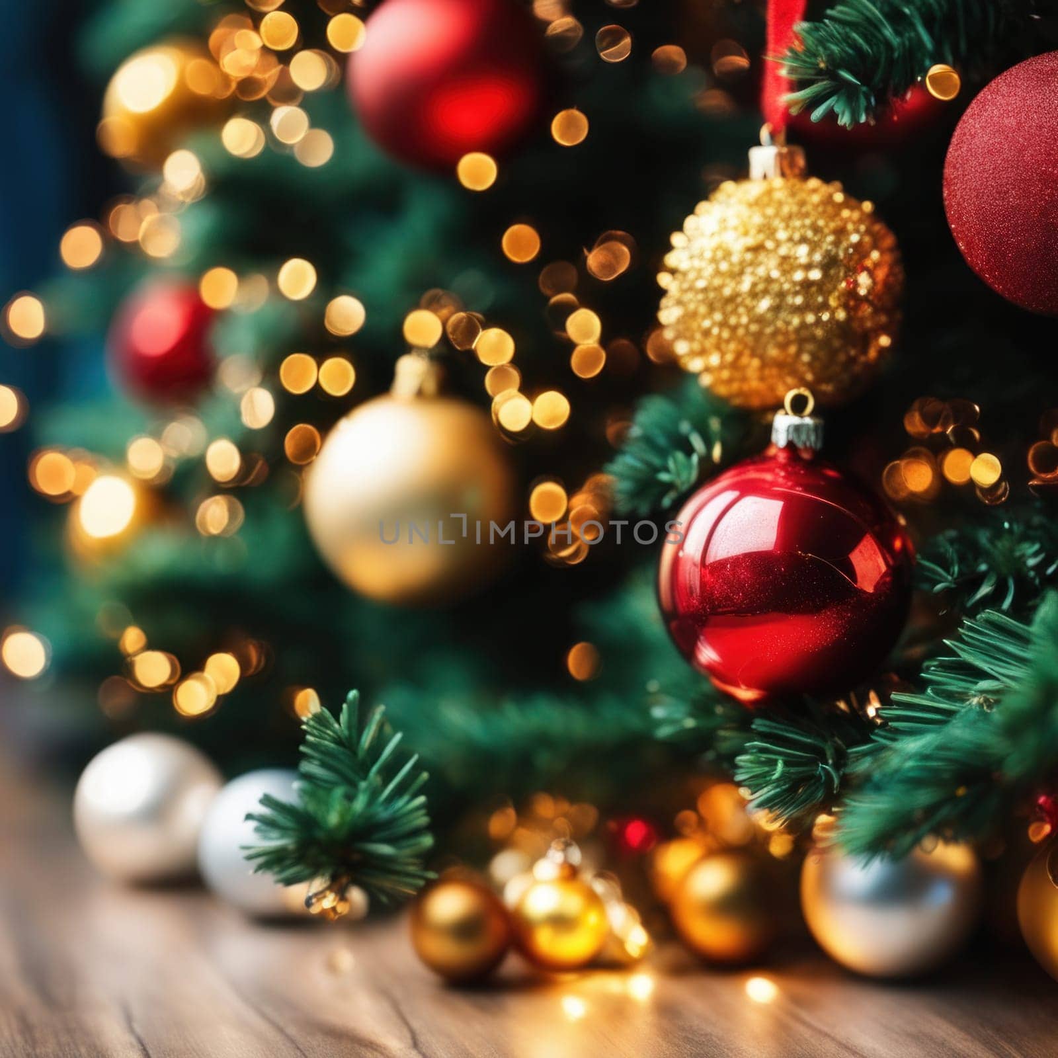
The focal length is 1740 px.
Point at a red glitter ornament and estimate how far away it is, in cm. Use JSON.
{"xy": [786, 572], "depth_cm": 41.7}
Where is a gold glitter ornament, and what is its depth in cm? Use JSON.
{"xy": [781, 287], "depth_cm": 43.0}
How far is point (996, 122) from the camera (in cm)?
40.6
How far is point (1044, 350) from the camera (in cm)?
47.4
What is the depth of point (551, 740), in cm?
49.9
